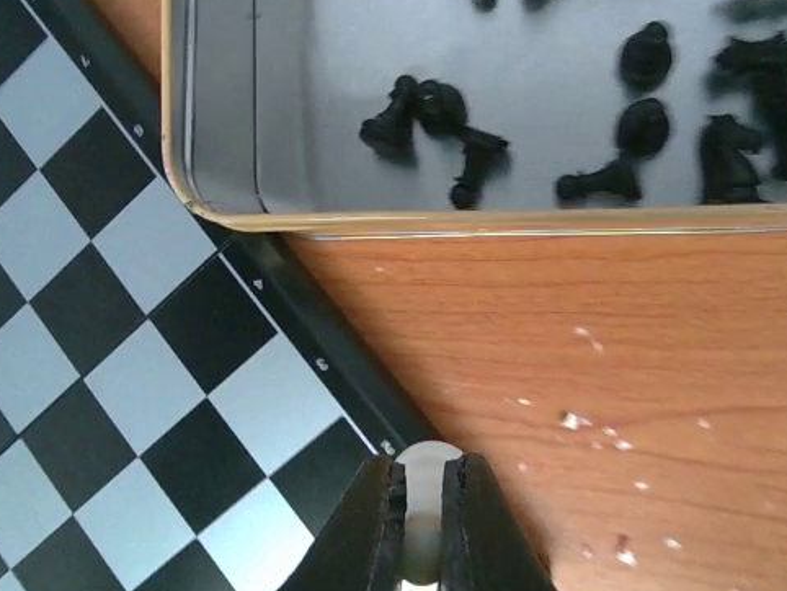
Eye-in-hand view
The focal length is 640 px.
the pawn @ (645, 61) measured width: 1.4cm.
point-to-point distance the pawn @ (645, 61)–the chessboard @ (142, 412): 18.7cm.
